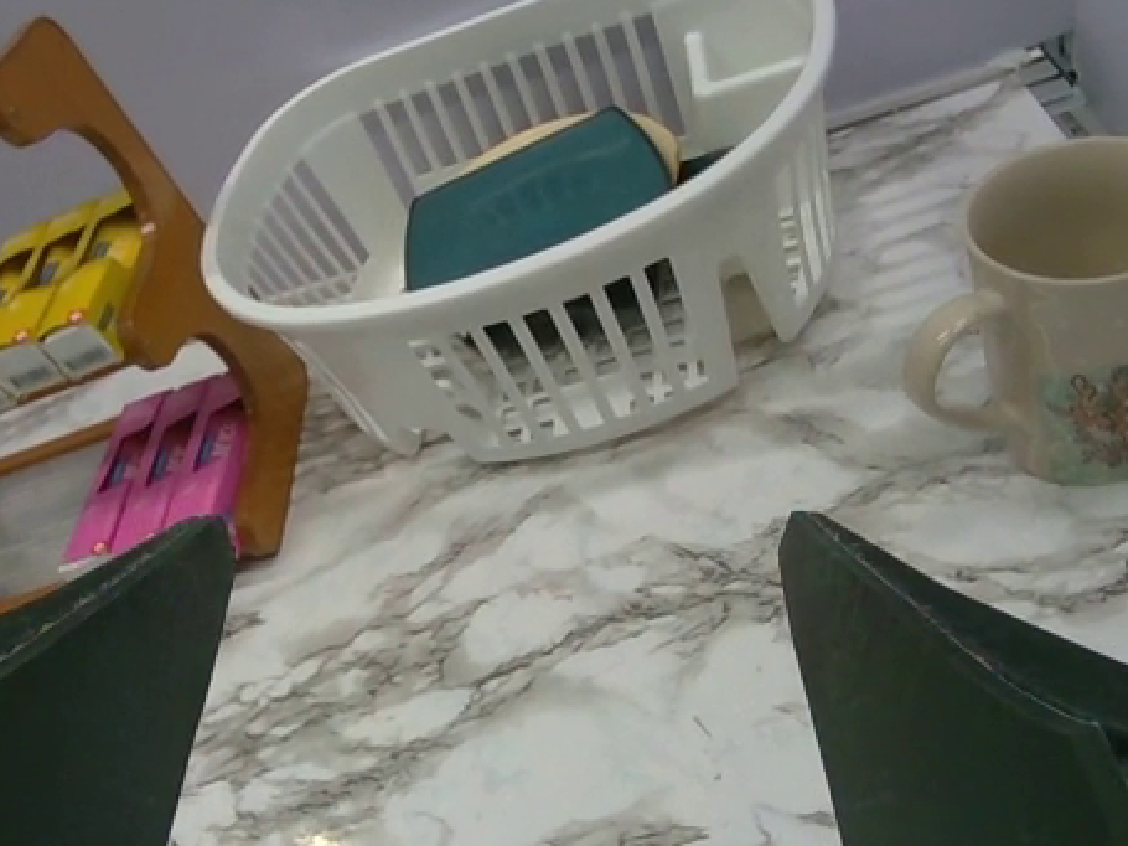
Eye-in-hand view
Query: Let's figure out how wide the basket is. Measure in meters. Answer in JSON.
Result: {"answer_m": 0.31}
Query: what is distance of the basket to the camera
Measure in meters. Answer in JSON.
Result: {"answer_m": 0.70}
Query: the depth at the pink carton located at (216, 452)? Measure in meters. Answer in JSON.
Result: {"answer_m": 0.65}
